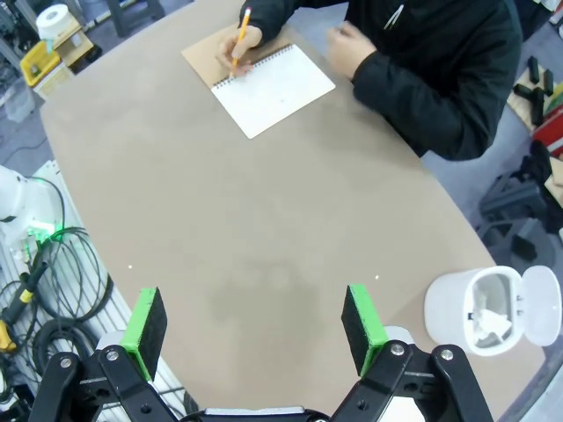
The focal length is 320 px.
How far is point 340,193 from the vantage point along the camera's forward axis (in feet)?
1.814

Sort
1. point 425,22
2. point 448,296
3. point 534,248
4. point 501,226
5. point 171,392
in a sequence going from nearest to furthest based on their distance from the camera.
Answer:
point 448,296 → point 425,22 → point 171,392 → point 534,248 → point 501,226

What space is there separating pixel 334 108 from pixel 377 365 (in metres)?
0.569

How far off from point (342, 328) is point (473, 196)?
1410mm

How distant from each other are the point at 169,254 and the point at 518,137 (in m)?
2.108

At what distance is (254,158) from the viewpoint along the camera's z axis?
0.563 meters

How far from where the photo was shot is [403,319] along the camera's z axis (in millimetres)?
507

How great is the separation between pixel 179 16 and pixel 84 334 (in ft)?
2.587

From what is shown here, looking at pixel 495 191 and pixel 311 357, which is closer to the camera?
pixel 311 357

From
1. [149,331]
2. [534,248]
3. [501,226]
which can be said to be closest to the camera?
[149,331]

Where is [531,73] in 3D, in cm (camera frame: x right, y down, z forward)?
(184.3, -107.2, 165.7)

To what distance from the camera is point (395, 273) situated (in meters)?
0.525

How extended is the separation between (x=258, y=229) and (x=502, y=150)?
1.779 m

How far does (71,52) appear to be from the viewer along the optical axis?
58.32 inches

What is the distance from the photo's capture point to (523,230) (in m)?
1.042

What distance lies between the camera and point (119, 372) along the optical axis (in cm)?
8.0

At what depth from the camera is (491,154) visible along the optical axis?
1.574 metres

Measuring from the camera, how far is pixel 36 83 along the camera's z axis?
1.422 metres

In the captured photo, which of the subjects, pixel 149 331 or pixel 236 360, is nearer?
pixel 149 331

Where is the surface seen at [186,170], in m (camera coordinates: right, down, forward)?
(-0.171, -0.087, 0.556)

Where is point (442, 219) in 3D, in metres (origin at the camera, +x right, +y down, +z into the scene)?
(0.299, 0.001, 0.548)

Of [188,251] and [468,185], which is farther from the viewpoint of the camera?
[468,185]

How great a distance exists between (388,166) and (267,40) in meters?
0.357
